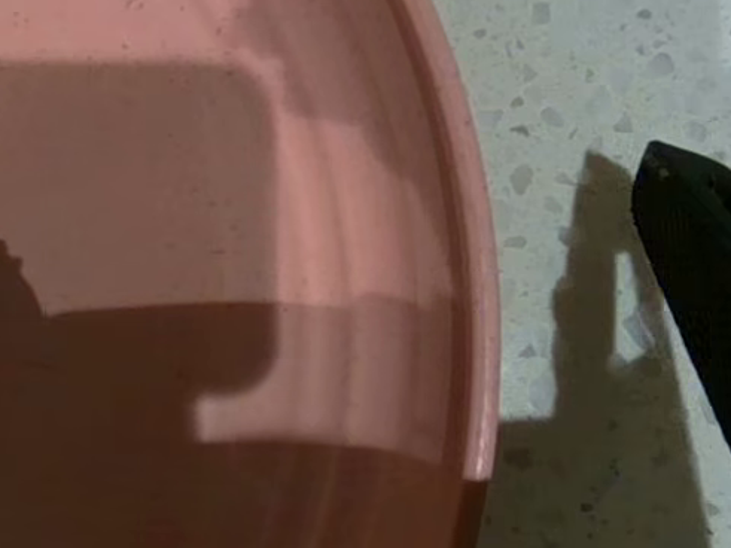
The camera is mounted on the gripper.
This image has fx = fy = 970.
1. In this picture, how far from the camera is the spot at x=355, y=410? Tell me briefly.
That's 12.7 cm.
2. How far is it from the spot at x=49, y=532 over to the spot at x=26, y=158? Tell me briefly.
My estimate is 5.1 cm.
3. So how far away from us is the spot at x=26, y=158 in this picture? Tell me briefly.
13.0 cm.
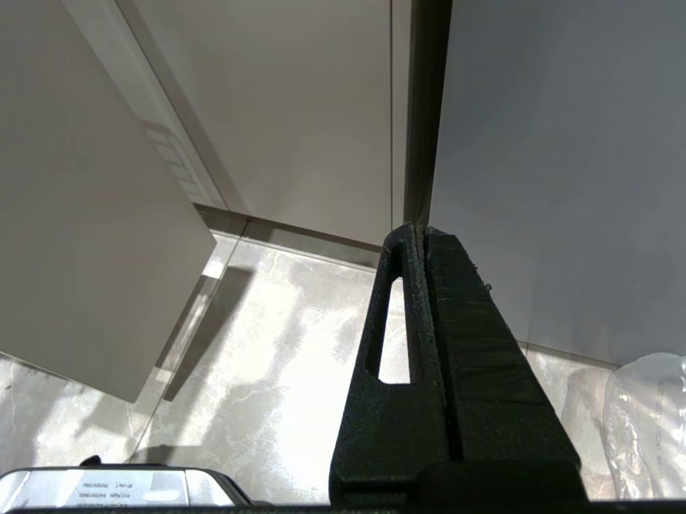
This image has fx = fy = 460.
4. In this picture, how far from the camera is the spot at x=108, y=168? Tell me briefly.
That's 57.6 cm.
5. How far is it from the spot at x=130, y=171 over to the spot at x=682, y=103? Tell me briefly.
My estimate is 60.6 cm.
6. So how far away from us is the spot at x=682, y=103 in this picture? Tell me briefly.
32.2 cm.
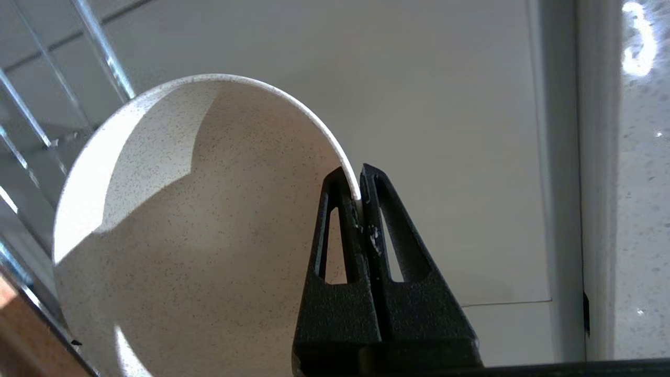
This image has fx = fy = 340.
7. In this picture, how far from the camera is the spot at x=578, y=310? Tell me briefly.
That's 27.5 cm.
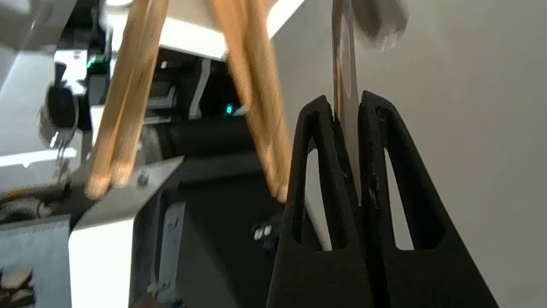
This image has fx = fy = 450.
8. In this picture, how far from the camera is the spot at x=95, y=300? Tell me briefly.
That's 44.1 cm.
